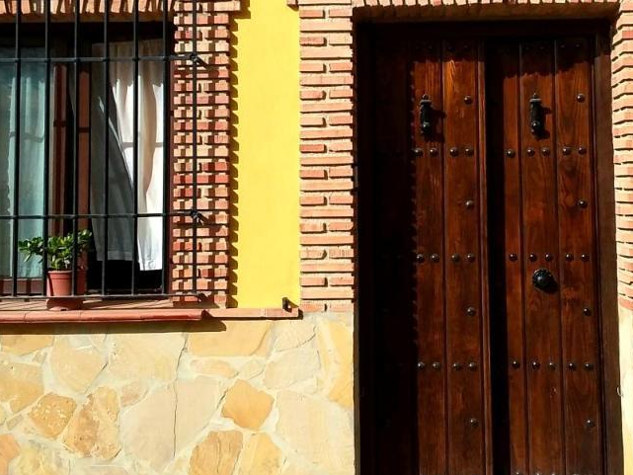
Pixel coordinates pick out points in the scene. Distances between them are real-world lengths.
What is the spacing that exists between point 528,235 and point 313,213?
107 centimetres

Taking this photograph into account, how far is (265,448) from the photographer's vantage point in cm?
371

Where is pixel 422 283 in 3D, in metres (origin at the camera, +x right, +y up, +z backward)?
(0.52, -0.23, -3.89)

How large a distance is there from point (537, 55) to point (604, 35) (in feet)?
1.12

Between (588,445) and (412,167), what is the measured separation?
5.25 feet

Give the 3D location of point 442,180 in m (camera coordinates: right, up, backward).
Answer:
(0.62, 0.28, -3.85)

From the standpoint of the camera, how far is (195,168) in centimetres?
368

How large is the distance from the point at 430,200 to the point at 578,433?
1.34 metres

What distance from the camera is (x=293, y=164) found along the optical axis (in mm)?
3715

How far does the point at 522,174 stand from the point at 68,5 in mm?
2344

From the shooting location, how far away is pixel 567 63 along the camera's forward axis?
3781mm

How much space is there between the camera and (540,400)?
3860mm

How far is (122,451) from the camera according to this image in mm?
3773

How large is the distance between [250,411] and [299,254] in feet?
2.43

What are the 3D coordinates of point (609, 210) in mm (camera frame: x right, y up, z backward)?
(1426, 127, -3731)

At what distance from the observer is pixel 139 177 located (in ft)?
13.1

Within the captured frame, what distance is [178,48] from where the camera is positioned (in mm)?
3801

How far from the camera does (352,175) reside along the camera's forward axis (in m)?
3.65
